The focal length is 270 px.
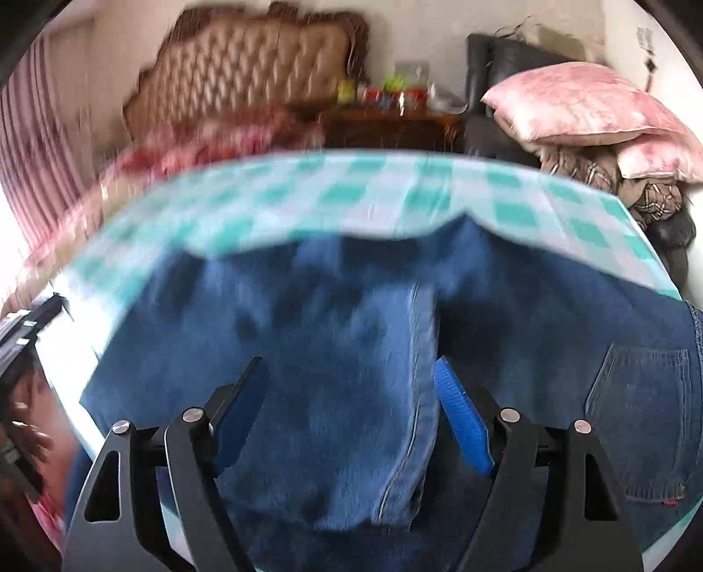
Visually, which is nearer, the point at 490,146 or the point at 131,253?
the point at 131,253

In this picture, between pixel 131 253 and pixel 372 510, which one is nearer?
pixel 372 510

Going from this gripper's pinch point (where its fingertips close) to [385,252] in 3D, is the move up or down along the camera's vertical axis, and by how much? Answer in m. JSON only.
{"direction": "up", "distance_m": 0.070}

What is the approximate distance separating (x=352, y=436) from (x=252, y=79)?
5.590 feet

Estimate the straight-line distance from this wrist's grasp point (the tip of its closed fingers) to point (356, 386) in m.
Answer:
0.036

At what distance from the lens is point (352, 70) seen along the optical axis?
1.008 m

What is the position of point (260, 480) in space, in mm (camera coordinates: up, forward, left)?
(-106, 120, 52)

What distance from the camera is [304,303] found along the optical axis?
0.692 feet

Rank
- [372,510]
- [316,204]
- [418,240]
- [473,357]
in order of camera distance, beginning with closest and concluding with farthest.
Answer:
[372,510]
[473,357]
[418,240]
[316,204]

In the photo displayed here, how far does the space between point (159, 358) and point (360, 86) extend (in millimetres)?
1381

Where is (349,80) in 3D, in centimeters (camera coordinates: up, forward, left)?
(104.2, 104.1, 1.6)

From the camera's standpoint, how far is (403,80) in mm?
985

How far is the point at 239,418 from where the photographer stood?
3.01 inches

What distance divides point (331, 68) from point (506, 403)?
1.480 metres

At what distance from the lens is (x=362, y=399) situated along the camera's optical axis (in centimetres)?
15.2

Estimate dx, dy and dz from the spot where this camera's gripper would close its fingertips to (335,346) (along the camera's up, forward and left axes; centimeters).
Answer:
(0.0, 5.2, 1.3)

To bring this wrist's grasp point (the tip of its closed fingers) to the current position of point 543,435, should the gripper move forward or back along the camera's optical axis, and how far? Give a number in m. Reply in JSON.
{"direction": "back", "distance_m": 0.068}

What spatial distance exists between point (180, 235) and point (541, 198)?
1.758ft

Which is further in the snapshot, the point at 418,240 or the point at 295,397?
the point at 418,240

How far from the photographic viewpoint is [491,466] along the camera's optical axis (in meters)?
0.055

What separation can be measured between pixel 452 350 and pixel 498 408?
0.274 feet

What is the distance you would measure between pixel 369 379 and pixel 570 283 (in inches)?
7.26

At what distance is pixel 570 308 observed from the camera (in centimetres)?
16.1

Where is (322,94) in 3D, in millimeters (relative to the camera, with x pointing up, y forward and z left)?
(1017, 1124, 159)

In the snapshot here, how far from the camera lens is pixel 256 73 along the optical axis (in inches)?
42.17

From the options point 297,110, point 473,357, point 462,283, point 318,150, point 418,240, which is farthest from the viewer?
point 297,110

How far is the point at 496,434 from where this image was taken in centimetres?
6.4
